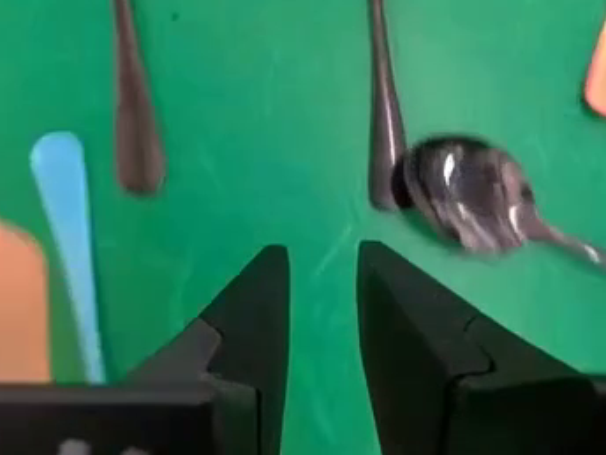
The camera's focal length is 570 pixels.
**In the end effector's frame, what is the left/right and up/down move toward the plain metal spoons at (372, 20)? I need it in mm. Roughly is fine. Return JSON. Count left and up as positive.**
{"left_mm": -34, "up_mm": 32}

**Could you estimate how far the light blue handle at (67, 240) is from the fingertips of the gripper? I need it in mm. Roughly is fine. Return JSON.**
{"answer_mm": 144}

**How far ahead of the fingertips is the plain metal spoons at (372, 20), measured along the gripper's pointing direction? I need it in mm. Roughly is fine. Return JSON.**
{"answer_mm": 140}

